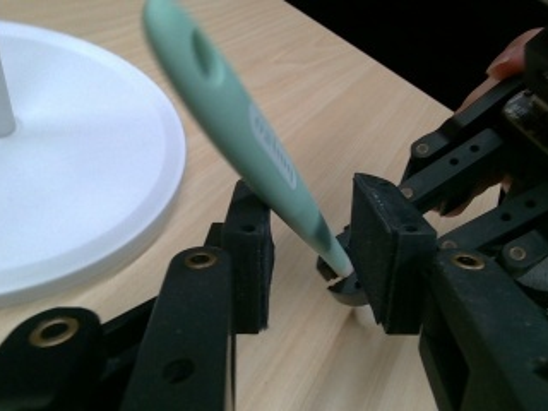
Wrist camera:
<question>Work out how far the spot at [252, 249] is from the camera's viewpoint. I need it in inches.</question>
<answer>Roughly 3in</answer>
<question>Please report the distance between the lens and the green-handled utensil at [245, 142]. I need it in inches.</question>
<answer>Roughly 3in</answer>
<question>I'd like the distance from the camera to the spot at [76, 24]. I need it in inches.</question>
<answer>Roughly 12in</answer>
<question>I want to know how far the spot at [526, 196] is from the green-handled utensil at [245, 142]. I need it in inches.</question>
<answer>Roughly 5in</answer>
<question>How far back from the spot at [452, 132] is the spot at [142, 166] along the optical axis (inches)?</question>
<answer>Roughly 3in</answer>
